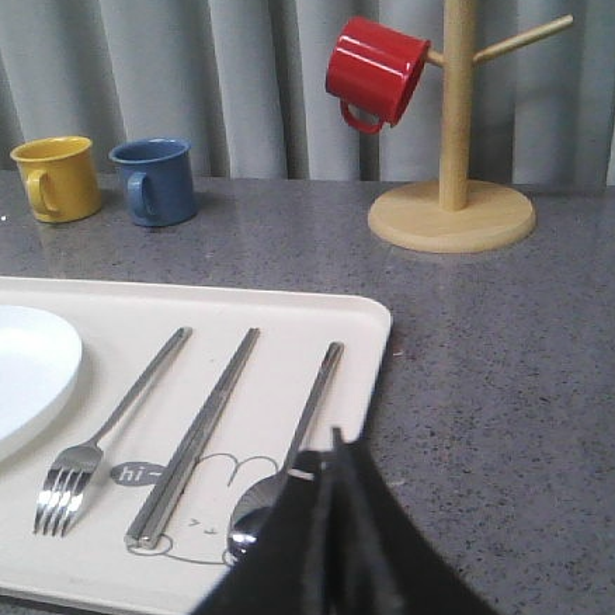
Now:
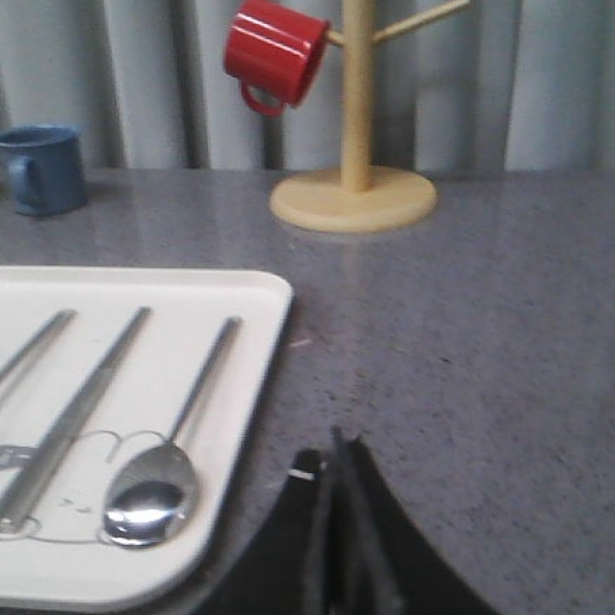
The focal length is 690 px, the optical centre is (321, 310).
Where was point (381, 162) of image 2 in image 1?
[478, 174]
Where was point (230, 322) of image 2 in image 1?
[334, 348]
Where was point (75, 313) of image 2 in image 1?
[192, 332]
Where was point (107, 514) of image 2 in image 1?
[231, 537]
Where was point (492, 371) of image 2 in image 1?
[591, 413]
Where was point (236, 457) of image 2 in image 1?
hidden
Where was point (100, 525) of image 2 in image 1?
[225, 547]
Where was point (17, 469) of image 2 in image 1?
[151, 487]
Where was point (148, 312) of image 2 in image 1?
[257, 334]
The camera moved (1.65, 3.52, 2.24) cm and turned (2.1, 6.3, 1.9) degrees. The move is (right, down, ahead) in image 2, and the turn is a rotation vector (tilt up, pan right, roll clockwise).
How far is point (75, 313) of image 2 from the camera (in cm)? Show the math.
Match in image 1: (192, 332)
Lens distortion: small
Corrected for the turn = (192, 332) rotated by (-2.1, -6.3, -1.9) degrees = (112, 364)
Disparity in y = 364 − 313 = 51 px
Pixels from centre = 364 − 310 = 54 px
Depth = (focal length × move down − pixels from centre × move ahead) / disparity = (690 × 3.52 − 54 × 2.24) / 51 = (2428.8 − 120.96) / 51 = 2307.84 / 51 = 45.3 cm
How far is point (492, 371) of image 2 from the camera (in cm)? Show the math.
Match in image 1: (591, 413)
Lens distortion: small
Corrected for the turn = (591, 413) rotated by (-2.1, -6.3, -1.9) degrees = (512, 427)
Disparity in y = 427 − 371 = 56 px
Pixels from centre = 427 − 310 = 117 px
Depth = (focal length × move down − pixels from centre × move ahead) / disparity = (690 × 3.52 − 117 × 2.24) / 56 = (2428.8 − 262.08) / 56 = 2166.72 / 56 = 38.7 cm
